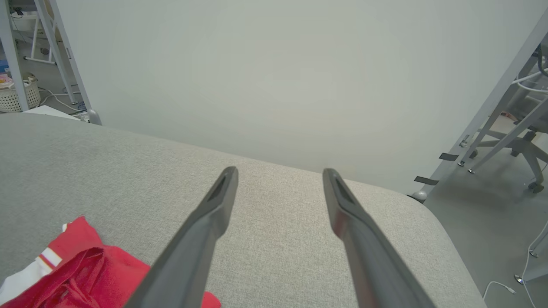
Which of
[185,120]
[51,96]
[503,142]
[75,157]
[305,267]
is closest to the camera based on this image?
[305,267]

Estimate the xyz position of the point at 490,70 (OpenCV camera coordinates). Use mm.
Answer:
(484, -186, 457)

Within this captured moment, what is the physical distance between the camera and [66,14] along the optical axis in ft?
1.91

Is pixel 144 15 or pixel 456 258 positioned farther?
pixel 144 15

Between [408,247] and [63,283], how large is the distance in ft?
1.44

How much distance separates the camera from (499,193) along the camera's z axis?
1185mm

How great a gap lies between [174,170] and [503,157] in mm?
2227

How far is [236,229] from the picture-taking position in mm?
307

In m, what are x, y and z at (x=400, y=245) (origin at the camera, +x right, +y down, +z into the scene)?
(0.201, 0.147, 0.338)

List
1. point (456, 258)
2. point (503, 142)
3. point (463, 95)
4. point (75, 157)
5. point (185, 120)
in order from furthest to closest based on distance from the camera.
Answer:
1. point (503, 142)
2. point (185, 120)
3. point (463, 95)
4. point (75, 157)
5. point (456, 258)

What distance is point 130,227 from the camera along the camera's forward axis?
0.928 ft

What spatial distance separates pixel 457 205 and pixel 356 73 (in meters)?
1.03

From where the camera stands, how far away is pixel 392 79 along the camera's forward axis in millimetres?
512

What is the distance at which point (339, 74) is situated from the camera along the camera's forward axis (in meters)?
0.53

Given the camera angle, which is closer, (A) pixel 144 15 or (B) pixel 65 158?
(B) pixel 65 158

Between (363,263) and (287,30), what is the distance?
54.2 cm

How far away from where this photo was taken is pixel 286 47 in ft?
1.70

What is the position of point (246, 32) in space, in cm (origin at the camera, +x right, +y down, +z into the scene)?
(-6.9, -29.9, 51.8)

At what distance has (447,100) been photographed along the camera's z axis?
20.13 inches

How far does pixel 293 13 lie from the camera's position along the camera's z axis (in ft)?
1.56

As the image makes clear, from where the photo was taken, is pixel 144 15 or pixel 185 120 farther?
pixel 185 120

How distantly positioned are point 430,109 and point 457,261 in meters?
0.36

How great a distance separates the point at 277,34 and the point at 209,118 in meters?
0.32
